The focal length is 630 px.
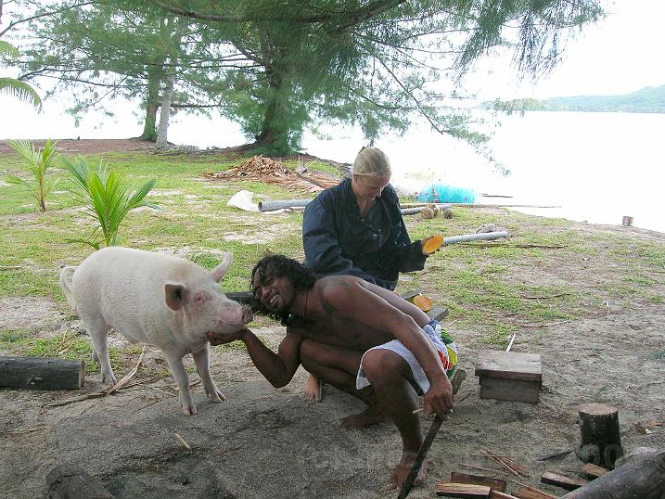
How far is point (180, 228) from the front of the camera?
9.15 meters

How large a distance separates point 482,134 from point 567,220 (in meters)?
2.43

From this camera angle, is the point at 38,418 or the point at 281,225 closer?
the point at 38,418

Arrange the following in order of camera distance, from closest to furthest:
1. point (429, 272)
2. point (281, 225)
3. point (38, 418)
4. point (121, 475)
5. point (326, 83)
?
1. point (121, 475)
2. point (38, 418)
3. point (326, 83)
4. point (429, 272)
5. point (281, 225)

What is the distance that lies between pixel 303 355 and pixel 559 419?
156 cm

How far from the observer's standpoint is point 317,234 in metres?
4.08

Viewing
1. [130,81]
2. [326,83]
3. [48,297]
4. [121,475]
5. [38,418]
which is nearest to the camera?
[121,475]

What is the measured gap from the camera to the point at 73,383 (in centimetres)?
410

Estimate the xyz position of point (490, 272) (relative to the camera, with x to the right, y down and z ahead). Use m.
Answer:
(1.83, 0.26, 7.30)

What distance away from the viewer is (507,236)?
938 centimetres

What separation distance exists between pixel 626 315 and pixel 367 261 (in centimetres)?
281

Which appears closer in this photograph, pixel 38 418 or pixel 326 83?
pixel 38 418

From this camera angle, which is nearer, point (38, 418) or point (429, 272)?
point (38, 418)

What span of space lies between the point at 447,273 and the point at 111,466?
475 centimetres

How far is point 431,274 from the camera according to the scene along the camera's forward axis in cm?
717

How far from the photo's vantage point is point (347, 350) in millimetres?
3482

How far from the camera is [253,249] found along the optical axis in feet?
26.6

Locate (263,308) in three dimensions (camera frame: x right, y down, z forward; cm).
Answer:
(-37, 32, 340)

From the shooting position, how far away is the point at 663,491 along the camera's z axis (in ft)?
8.22

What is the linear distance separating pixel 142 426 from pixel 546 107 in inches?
180

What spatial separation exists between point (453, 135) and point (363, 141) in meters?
1.95

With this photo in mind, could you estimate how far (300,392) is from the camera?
4140 millimetres

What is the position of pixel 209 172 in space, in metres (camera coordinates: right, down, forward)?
(-2.98, -1.87, 15.20)
